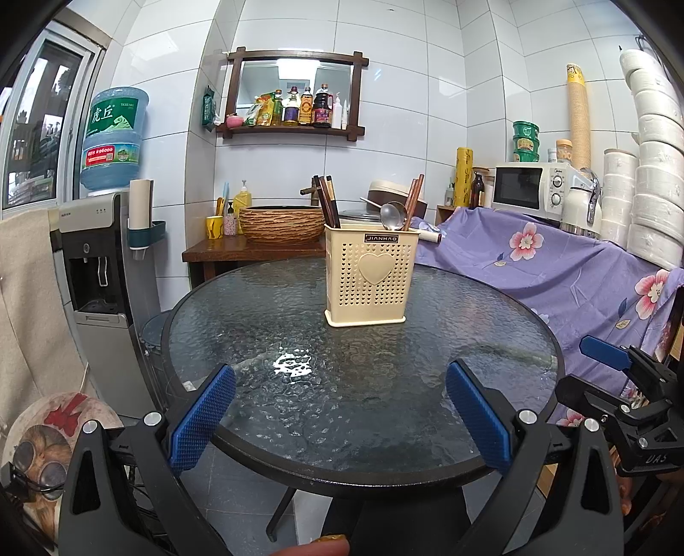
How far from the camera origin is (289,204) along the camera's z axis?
1.33m

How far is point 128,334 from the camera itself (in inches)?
27.46

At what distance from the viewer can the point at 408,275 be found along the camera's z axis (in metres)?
0.42

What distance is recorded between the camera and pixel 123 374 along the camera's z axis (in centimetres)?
73.7

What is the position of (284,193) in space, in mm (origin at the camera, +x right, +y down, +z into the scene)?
(-306, -504, 1307)

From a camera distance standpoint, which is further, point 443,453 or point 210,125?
point 210,125

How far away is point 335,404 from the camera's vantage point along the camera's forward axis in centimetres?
26.1

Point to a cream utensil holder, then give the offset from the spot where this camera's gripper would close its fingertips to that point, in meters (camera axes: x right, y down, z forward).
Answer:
(371, 277), offset (0.045, -0.051, 0.274)

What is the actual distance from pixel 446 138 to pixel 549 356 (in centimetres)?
147.7

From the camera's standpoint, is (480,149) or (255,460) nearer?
(255,460)

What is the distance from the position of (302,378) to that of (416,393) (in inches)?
5.40

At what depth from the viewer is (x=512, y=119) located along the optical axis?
985 mm

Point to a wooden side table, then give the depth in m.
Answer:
(214, 249), 0.915 m

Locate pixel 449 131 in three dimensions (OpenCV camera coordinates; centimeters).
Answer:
(66.9, -98.0, 132.1)

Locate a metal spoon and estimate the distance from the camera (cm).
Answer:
(392, 213), 42.0 cm

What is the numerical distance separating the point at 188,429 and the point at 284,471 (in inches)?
5.73

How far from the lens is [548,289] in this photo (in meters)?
0.65

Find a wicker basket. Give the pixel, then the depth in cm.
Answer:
(282,224), 94.5 cm

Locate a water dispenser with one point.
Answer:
[98,273]

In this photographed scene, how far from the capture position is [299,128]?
44.09 inches

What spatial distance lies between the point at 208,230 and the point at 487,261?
1252 mm

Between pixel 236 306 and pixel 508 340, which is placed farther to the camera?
pixel 236 306

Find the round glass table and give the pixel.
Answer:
(240,325)
